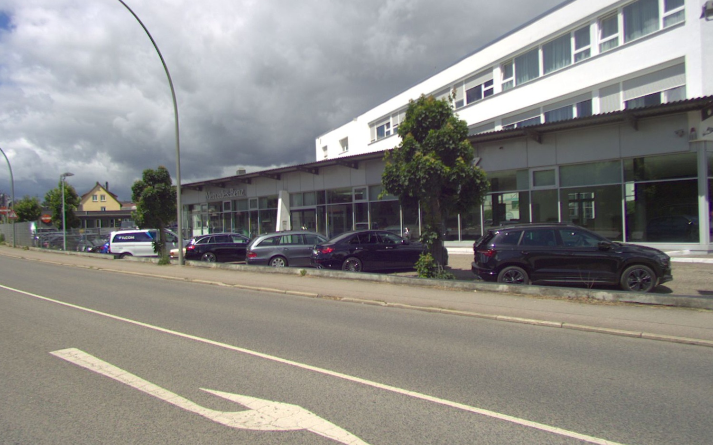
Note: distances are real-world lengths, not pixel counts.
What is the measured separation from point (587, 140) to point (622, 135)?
4.00ft

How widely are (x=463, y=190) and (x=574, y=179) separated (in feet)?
32.1

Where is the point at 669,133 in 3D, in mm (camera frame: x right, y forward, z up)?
(11201, 17968, 3103)

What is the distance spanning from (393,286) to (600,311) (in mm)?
4337

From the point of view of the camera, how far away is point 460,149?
12333 millimetres

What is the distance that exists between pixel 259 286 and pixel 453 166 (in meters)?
5.76

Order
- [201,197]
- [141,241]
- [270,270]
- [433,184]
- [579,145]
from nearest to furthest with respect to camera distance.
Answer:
1. [433,184]
2. [270,270]
3. [579,145]
4. [141,241]
5. [201,197]

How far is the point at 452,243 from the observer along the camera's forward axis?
78.5 ft

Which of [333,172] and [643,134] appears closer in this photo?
[643,134]

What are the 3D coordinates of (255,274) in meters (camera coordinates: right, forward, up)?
(-3.14, 14.49, -1.57)

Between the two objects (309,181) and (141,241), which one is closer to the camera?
(141,241)

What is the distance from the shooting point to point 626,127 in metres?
18.8

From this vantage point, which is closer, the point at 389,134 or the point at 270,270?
the point at 270,270

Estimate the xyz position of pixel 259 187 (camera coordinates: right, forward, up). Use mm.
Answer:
(-7185, 34288, 2501)

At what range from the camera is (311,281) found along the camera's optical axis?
1254 cm

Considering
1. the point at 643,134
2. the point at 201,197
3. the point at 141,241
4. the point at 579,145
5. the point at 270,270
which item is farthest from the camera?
the point at 201,197

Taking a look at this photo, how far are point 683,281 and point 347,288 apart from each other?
27.4 feet

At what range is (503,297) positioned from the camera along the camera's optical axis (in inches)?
373

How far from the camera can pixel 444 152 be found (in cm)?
1236

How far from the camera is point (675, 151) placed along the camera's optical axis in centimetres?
1805

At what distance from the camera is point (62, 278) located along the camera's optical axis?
1458cm

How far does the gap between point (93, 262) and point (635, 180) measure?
23.3 meters

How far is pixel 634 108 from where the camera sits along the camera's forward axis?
17.3 meters
